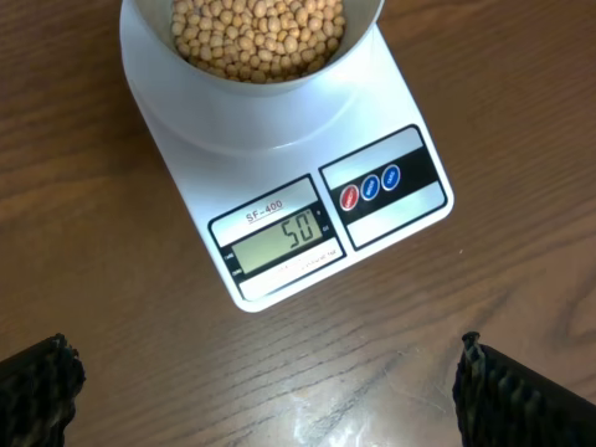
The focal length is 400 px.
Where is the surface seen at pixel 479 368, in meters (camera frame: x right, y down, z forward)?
(0.041, 0.032, 0.093)

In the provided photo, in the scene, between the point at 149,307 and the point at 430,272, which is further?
the point at 430,272

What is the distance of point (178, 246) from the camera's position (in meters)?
0.249

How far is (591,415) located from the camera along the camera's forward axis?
67 mm

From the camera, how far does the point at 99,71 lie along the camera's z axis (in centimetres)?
24.8

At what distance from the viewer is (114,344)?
0.241 meters

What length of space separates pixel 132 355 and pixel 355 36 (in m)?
0.220

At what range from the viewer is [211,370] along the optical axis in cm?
24.9

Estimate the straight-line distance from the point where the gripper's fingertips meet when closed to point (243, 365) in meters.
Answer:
0.168

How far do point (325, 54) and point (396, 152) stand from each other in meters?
0.074

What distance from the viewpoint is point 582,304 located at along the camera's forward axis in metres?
0.285

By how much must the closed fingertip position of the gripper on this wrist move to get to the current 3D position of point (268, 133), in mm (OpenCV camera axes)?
(-9, -83, 126)

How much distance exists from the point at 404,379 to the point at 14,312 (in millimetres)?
248

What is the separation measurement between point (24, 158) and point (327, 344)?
224mm

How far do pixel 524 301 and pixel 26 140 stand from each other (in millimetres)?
340

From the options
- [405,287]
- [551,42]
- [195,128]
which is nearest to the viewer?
[195,128]

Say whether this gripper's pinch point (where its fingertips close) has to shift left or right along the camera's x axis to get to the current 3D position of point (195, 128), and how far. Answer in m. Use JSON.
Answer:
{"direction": "left", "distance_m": 0.048}

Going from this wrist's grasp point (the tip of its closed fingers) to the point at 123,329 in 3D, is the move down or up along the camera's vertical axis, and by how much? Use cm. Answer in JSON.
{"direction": "down", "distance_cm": 3.2}

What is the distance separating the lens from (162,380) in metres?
0.244

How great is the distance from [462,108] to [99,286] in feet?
0.866

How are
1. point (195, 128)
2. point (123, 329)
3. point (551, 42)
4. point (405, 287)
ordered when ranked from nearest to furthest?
point (195, 128), point (123, 329), point (405, 287), point (551, 42)

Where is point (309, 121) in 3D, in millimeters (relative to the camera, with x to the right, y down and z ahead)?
(6, -57, 227)

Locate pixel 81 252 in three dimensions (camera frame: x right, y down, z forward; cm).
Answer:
(-13.4, 1.8, 24.1)

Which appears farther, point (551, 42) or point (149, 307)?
point (551, 42)

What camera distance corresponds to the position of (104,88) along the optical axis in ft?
0.813

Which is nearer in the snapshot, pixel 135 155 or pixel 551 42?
pixel 135 155

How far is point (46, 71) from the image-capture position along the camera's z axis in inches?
9.57
